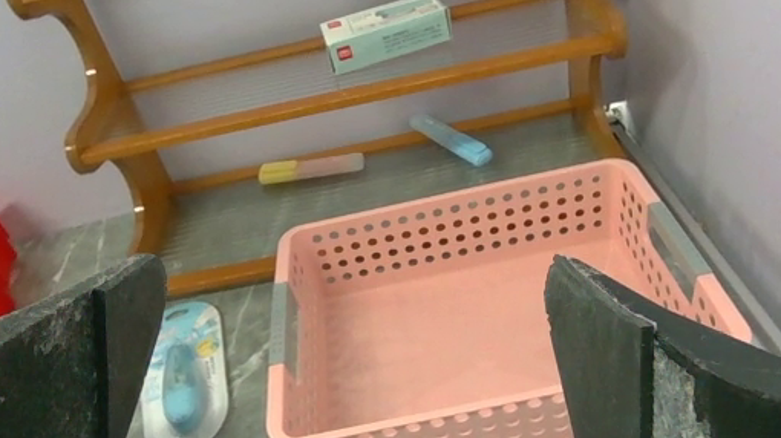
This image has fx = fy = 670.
Along where the gripper points, the separation between its tips and the pink perforated basket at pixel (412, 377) is 13.7 cm.
The sideways correction needed to align the end effector with the pink perforated basket is 3.2 cm to the right.
